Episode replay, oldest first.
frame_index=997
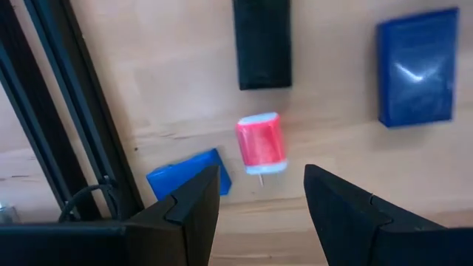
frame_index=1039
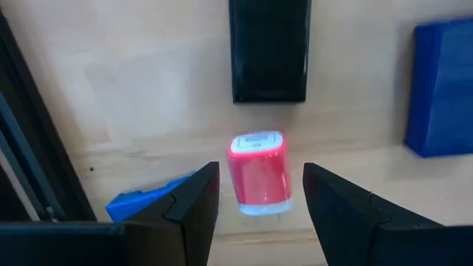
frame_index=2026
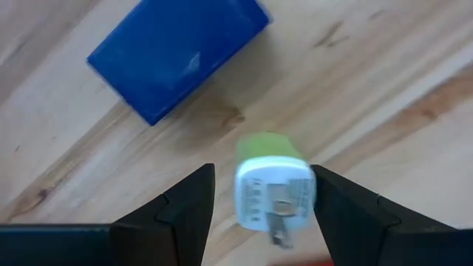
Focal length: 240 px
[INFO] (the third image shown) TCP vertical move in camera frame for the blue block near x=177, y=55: Up.
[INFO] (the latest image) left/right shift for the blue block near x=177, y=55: Left by 3 cm.
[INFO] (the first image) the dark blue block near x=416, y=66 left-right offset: Right by 9 cm.
